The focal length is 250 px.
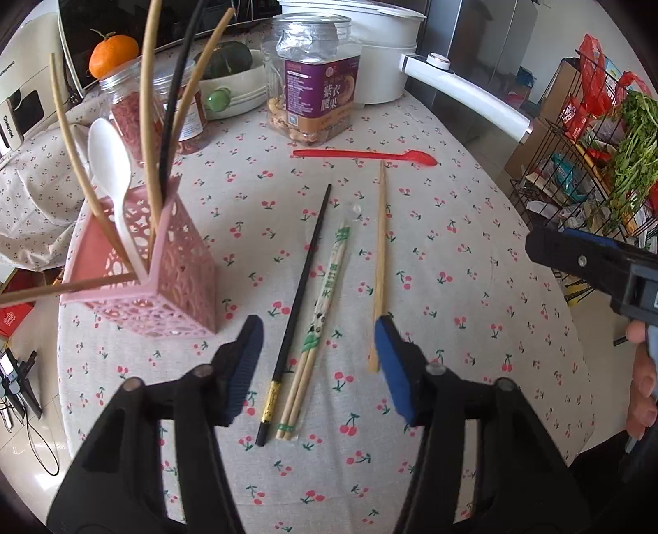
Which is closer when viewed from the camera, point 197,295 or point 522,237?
point 197,295

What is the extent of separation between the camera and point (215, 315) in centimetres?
18.8

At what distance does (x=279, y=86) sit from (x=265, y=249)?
197mm

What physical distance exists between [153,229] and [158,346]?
0.104 metres

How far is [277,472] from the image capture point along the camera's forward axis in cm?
13.0

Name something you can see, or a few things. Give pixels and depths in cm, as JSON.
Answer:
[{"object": "purple-labelled nut jar", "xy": [315, 82], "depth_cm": 21.5}, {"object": "pink perforated holder", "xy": [164, 284], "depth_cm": 10.8}, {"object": "black chopstick", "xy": [300, 288], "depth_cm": 20.1}, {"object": "single wooden chopstick", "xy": [381, 255], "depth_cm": 21.8}, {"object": "white spoon", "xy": [109, 164], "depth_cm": 10.9}, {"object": "red spoon", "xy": [366, 155], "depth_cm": 28.8}]

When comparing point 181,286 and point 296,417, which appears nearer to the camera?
point 181,286

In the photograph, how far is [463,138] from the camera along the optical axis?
76.1cm

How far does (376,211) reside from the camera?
9.79 inches

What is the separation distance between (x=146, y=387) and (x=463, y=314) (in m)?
0.230

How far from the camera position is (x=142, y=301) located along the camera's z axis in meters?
0.111

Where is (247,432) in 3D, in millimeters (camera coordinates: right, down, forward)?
(-50, 126, 145)

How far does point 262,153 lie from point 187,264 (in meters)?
0.193

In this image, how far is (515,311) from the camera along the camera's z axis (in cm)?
19.3

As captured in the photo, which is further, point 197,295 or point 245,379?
point 197,295

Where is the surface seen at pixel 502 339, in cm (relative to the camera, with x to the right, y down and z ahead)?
(17.2, 7.6, 18.0)

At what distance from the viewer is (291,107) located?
25.3cm

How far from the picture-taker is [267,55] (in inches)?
8.51
